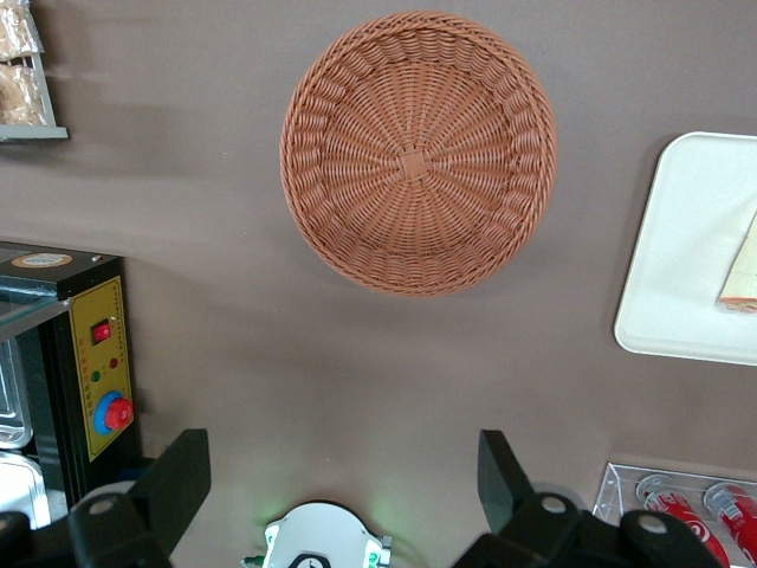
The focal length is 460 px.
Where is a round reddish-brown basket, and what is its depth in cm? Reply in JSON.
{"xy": [419, 150], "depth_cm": 52.0}
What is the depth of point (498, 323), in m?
0.592
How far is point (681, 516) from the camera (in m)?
0.582
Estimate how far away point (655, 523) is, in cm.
9.5
